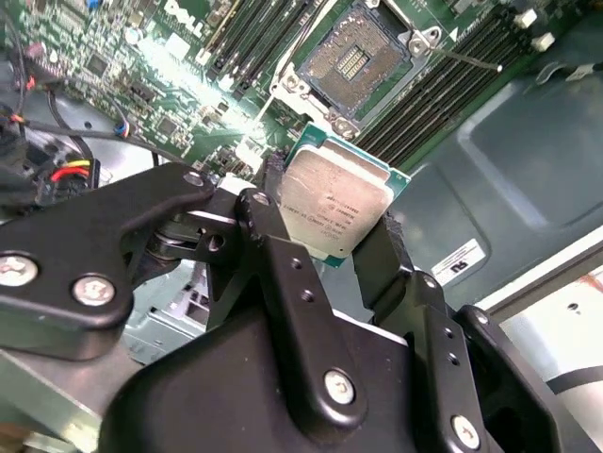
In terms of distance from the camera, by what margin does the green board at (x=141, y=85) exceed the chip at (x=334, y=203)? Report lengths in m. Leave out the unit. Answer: 0.111
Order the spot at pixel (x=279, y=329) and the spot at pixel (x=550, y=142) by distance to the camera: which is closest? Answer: spot at pixel (x=279, y=329)
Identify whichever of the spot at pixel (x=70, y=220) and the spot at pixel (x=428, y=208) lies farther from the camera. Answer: spot at pixel (x=428, y=208)
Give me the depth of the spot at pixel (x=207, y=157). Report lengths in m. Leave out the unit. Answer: 0.290
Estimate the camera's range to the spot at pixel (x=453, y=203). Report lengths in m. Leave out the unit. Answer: 0.237
